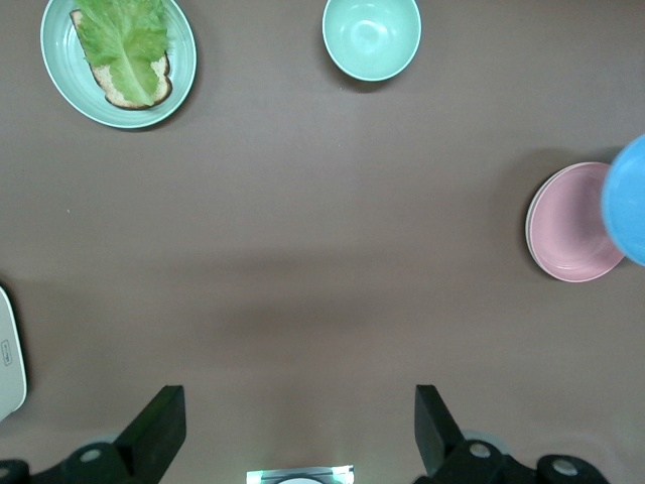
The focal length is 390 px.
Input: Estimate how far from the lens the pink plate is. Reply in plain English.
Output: Its depth is about 0.650m.
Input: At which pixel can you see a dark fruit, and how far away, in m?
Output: This photo doesn't show any dark fruit.
